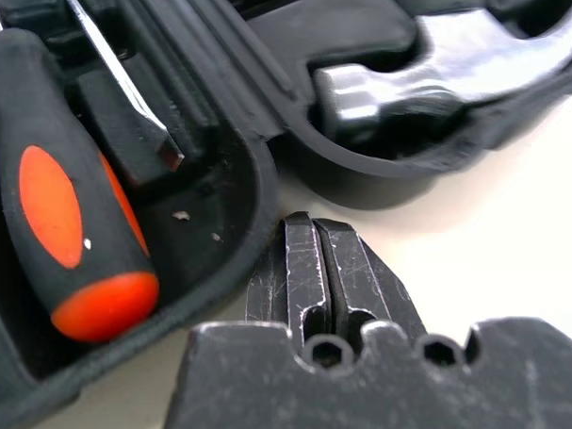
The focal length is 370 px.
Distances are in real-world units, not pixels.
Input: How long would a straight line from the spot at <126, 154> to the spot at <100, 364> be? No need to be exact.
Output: 5 cm
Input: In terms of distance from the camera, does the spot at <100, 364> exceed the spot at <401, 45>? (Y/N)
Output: N
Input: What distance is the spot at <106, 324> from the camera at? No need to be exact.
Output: 7 cm
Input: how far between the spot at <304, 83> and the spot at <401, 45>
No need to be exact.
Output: 3 cm
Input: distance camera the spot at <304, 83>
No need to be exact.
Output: 10 cm
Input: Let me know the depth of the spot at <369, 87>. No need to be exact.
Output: 10 cm
